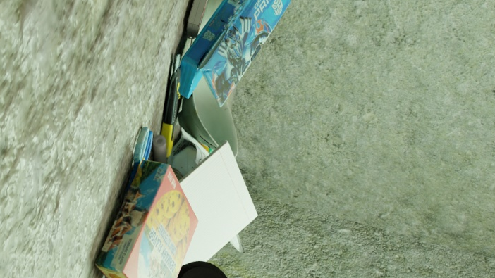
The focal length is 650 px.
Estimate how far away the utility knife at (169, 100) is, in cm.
93.1
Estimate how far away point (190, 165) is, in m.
1.08
